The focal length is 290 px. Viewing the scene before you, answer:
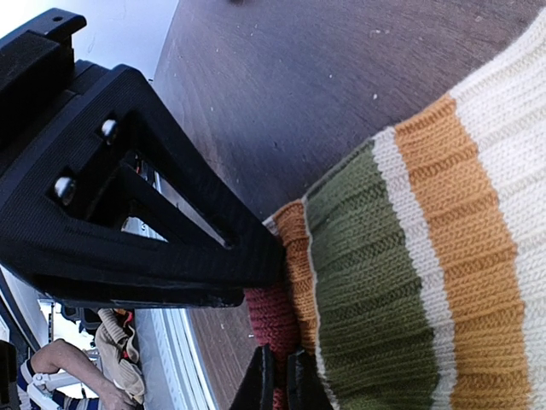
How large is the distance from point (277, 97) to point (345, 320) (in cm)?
9.1

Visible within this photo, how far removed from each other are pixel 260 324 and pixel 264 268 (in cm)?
2.2

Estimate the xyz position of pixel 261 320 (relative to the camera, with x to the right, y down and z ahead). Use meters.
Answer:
(-0.005, 0.039, 0.091)

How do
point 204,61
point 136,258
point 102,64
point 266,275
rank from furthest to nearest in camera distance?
point 102,64, point 204,61, point 266,275, point 136,258

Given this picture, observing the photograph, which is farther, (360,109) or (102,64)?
(102,64)

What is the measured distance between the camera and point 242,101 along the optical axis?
14.6cm

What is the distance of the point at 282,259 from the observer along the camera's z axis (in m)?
0.092

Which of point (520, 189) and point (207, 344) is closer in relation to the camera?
point (520, 189)

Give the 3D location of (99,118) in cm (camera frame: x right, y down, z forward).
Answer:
(-4.7, -2.2, 6.4)

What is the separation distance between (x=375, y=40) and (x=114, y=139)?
0.269 ft

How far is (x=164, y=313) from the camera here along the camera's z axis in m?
0.269

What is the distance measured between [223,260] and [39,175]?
52mm

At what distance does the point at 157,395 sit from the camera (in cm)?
33.5

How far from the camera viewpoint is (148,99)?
77mm

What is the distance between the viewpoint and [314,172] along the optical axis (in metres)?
0.097

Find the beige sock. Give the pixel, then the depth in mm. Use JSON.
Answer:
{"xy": [444, 256], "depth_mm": 52}

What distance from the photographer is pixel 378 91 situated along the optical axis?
0.075m

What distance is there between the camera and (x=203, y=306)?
0.330ft
